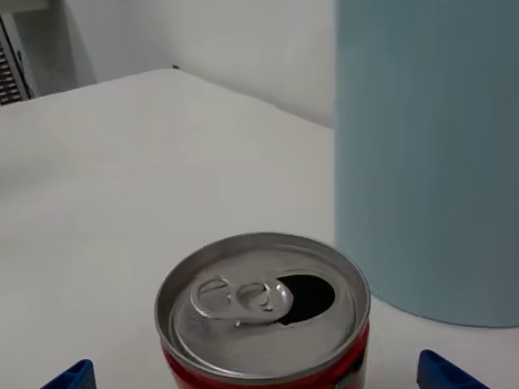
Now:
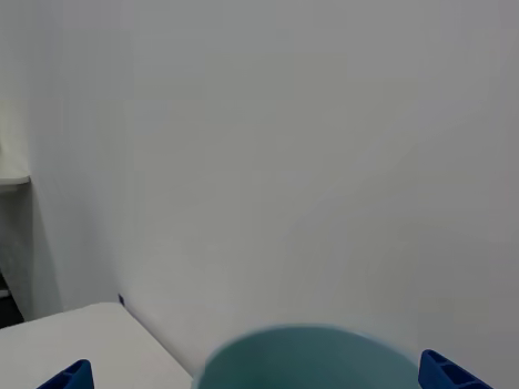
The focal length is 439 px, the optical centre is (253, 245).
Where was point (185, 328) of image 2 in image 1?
[258, 48]
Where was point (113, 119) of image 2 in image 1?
out of view
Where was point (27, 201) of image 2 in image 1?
[60, 21]
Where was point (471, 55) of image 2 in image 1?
out of view
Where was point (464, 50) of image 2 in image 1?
out of view
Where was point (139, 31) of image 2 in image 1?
out of view
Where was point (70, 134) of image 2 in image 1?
out of view
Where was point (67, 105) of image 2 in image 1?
out of view
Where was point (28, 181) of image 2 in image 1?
out of view
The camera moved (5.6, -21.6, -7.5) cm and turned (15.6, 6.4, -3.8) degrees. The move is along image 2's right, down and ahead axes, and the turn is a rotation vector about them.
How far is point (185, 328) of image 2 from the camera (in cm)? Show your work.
Match in image 1: (258, 48)
Lens distortion: small
With the camera's turn undone = (258, 48) rotated by (-15.6, -6.4, 3.8) degrees = (218, 178)
Parallax in y = 178 - 328 = -150 px
Pixels from centre = 178 - 245 = -67 px
Depth = (focal length × move down - pixels from centre × move ahead) / parallax = (439 × (-21.6) - (-67) × (-7.5)) / (-150) = (-9482.4 - 502.5) / (-150) = -9984.9 / (-150) = 66.6 cm
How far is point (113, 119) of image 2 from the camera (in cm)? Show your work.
Match in image 1: out of view, so can't triangulate
Estimated depth ≈ 73.4 cm
